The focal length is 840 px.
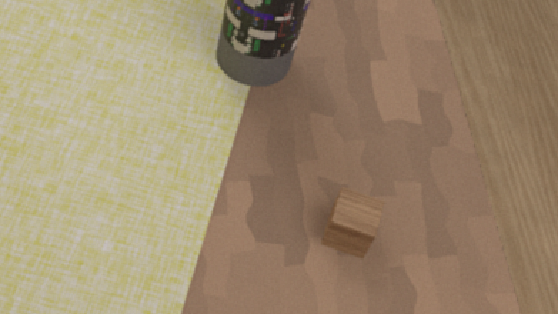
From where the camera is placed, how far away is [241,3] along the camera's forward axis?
761 millimetres

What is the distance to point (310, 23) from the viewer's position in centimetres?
90.2

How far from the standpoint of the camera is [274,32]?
30.56 inches

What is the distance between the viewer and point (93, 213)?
2.328 feet

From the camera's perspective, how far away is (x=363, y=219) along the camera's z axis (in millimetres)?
716

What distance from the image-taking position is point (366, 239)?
0.714 meters
